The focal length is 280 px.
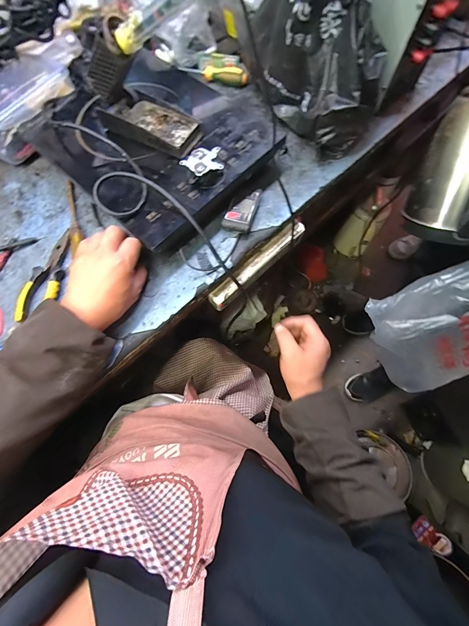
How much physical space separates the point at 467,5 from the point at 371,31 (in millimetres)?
505

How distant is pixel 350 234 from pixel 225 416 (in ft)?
3.581

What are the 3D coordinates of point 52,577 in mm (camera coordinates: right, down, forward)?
(-122, 177, 188)

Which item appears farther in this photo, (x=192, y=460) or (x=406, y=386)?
(x=406, y=386)

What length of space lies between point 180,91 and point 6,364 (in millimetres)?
693

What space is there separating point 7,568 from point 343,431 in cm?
36.6

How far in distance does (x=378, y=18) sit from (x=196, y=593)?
2.446 feet

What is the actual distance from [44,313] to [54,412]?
0.121 meters

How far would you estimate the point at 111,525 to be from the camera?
19.2 centimetres

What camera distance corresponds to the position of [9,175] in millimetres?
553

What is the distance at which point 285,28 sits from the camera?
44.0cm

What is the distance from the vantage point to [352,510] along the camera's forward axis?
0.345 metres

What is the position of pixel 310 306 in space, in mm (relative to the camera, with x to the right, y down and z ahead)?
(325, -28, 1203)

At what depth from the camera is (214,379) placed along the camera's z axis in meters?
0.644

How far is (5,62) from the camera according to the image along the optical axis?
538mm

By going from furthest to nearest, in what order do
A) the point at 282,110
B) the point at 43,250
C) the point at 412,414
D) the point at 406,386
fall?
the point at 412,414
the point at 406,386
the point at 282,110
the point at 43,250

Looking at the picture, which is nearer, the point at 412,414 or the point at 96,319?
the point at 96,319

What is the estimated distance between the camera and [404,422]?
1093 mm

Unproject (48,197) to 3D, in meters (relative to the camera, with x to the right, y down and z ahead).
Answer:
(-0.346, -0.214, 0.522)

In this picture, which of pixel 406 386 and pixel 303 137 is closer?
pixel 303 137

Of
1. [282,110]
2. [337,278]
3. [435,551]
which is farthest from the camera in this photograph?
[337,278]

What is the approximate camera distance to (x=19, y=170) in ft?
1.817

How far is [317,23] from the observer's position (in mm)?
420
